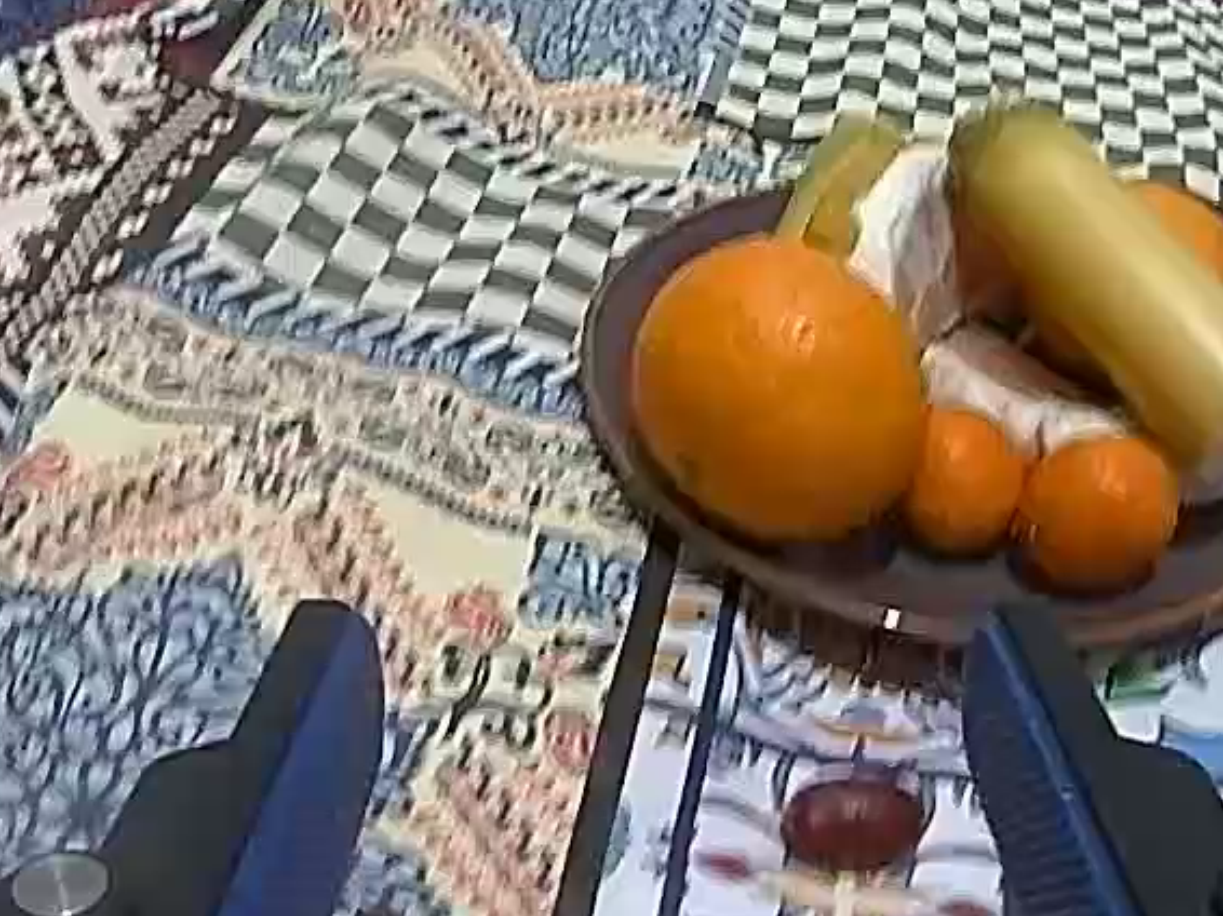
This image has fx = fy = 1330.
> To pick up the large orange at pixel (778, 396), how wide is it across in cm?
~6.7 centimeters
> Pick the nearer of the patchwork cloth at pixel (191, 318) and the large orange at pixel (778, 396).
the large orange
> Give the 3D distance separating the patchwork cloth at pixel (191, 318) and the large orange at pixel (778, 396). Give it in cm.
~15.8 centimeters
